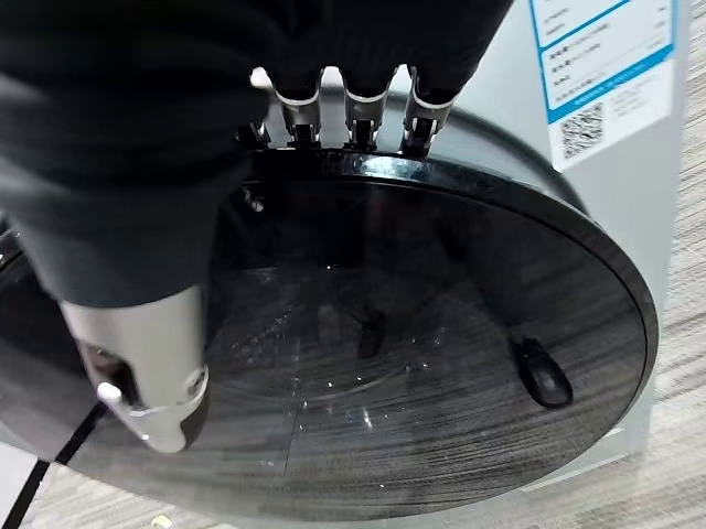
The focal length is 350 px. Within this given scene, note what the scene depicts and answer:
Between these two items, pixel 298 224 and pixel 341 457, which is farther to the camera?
pixel 341 457

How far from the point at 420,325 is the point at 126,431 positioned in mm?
247

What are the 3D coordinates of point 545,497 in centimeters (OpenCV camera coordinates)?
(29.9, 31.2, 49.8)

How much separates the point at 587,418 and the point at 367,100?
34.0 cm

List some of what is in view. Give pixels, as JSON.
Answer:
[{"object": "door", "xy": [418, 364]}]

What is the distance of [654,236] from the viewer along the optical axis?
0.232 metres

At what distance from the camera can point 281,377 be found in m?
0.216

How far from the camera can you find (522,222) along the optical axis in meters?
0.150

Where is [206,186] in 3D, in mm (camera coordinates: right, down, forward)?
(-24, -17, 64)

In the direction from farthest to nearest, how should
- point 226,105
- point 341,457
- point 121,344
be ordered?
point 341,457 > point 121,344 > point 226,105

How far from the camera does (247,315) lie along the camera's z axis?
18.4cm

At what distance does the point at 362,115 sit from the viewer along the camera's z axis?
12.7cm

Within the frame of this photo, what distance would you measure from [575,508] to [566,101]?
1.818ft

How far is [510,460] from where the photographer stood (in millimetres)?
342

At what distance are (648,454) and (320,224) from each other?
2.010ft

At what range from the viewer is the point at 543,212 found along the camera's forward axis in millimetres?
148

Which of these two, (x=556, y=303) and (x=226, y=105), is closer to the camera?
(x=226, y=105)

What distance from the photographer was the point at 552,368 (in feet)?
0.768
